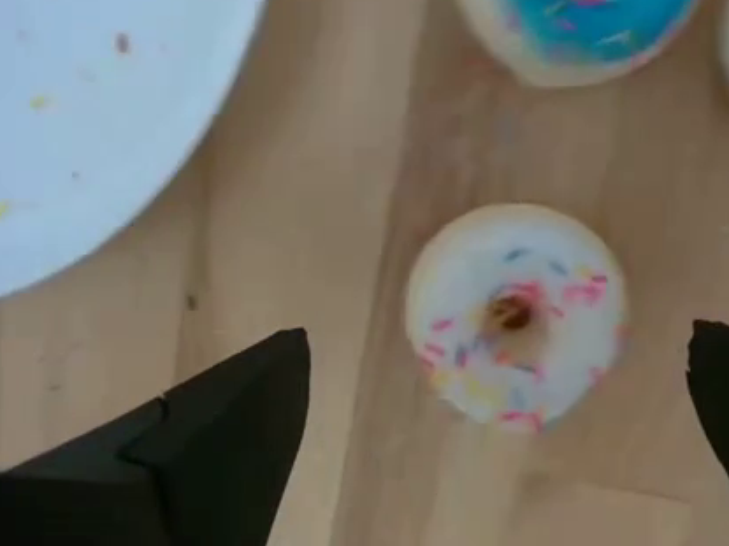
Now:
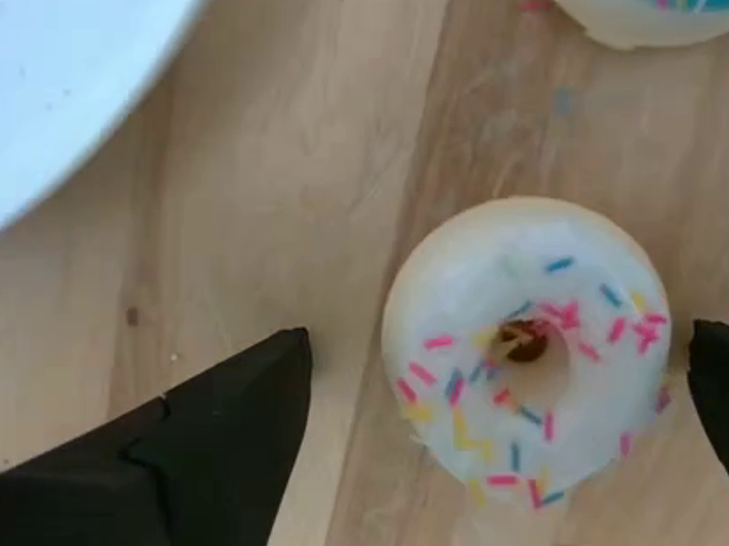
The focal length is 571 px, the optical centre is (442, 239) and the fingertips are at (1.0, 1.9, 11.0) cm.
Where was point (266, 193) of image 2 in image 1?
[289, 209]
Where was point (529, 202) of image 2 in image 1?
[505, 209]
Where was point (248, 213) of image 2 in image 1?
[276, 225]
